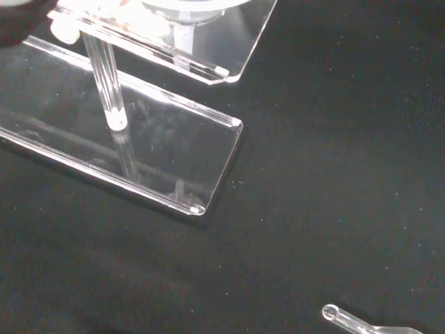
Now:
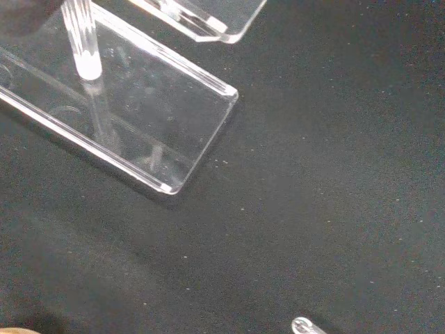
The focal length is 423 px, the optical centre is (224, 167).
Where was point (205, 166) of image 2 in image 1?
[225, 188]
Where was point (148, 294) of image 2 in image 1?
[193, 302]
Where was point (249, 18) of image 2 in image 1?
[244, 62]
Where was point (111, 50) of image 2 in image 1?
[133, 104]
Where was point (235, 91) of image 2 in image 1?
[240, 122]
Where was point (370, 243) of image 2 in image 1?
[378, 233]
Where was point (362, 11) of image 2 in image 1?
[338, 39]
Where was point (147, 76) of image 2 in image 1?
[164, 120]
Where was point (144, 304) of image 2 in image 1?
[192, 311]
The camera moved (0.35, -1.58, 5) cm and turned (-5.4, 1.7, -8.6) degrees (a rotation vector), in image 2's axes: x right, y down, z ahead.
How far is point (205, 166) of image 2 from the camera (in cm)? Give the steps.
In image 1: (225, 188)
Lens distortion: small
Without the rotation = (225, 188) rotated by (5.4, -1.7, 8.6) degrees = (212, 147)
Parallax in y = 147 - 166 = -19 px
Pixels from centre = 147 - 167 = -20 px
Depth = (focal length * move down - pixels from centre * move ahead) / parallax = (423 * (-1.58) - (-20) * 5) / (-19) = (-668.34 - (-100)) / (-19) = -568.34 / (-19) = 29.9 cm
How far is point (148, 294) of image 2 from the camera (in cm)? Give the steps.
In image 1: (193, 302)
Lens distortion: small
Without the rotation = (193, 302) rotated by (5.4, -1.7, 8.6) degrees = (165, 253)
Parallax in y = 253 - 294 = -41 px
Pixels from centre = 253 - 167 = 86 px
Depth = (focal length * move down - pixels from centre * move ahead) / parallax = (423 * (-1.58) - 86 * 5) / (-41) = (-668.34 - 430) / (-41) = -1098.34 / (-41) = 26.8 cm
